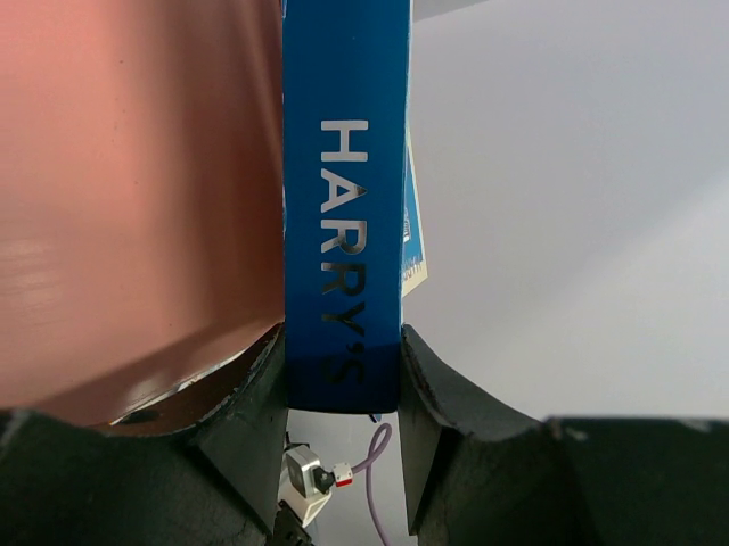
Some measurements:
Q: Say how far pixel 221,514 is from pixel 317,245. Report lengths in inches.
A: roughly 2.8 in
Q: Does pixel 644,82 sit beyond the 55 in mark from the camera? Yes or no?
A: no
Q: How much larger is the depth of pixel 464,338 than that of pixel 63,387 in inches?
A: Something like 26.2 in.
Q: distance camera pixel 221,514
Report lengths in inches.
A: Somewhere near 2.8 in.
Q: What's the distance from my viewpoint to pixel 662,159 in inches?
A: I'd say 24.9 in.
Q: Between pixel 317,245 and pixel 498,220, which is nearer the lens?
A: That would be pixel 317,245.
